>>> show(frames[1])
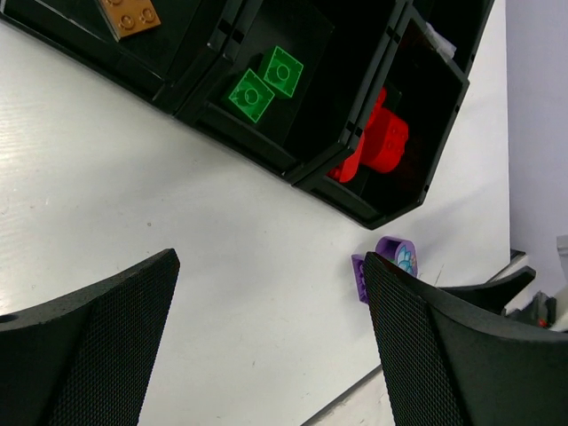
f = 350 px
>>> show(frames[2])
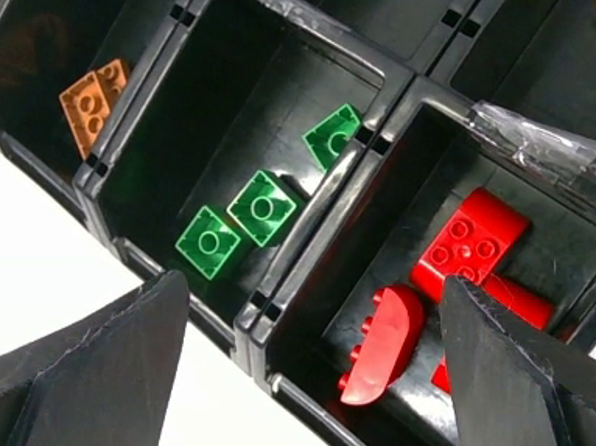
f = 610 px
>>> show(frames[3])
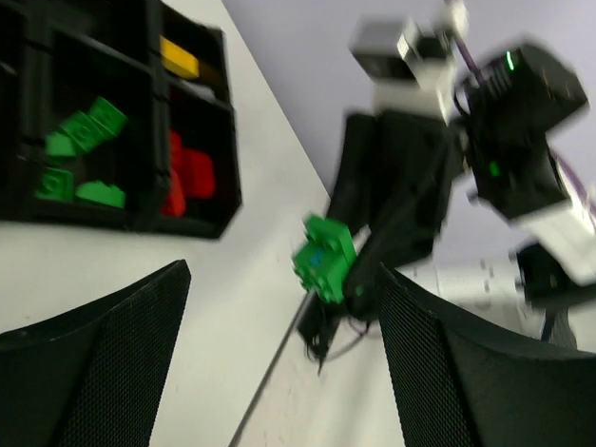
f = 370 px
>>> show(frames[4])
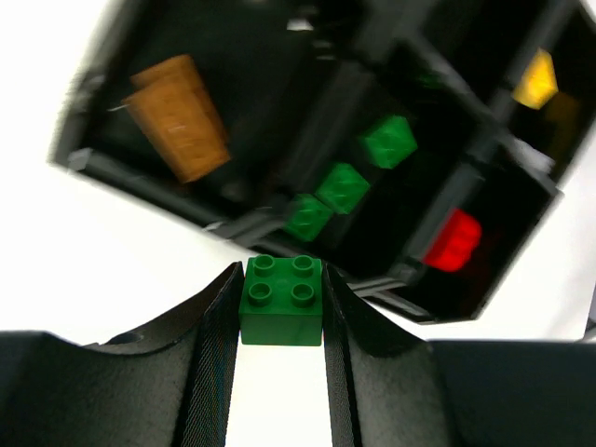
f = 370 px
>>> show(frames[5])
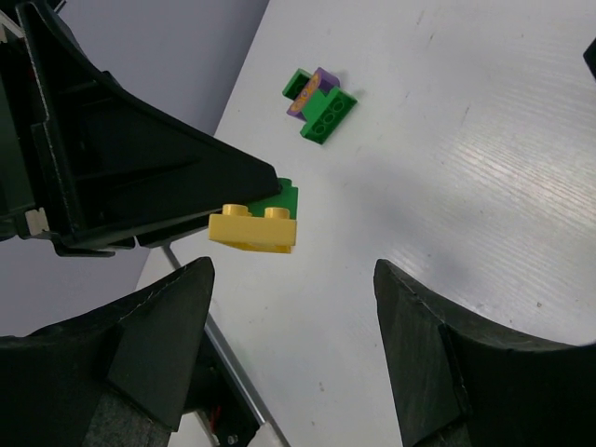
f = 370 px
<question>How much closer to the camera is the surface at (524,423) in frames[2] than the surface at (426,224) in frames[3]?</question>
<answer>181 millimetres</answer>
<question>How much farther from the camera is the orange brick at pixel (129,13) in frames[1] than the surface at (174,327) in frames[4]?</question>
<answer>158 millimetres</answer>
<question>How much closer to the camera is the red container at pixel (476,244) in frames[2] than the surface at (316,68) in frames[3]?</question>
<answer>452 millimetres</answer>
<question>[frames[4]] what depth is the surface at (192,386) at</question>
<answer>75 millimetres</answer>
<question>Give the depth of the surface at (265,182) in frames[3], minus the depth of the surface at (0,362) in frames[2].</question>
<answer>583 millimetres</answer>
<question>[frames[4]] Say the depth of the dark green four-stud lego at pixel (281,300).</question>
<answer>138 millimetres</answer>
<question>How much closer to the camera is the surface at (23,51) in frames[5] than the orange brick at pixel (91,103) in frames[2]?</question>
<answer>251 millimetres</answer>
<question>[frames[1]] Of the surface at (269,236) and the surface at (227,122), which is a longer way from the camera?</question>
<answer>The surface at (269,236)</answer>
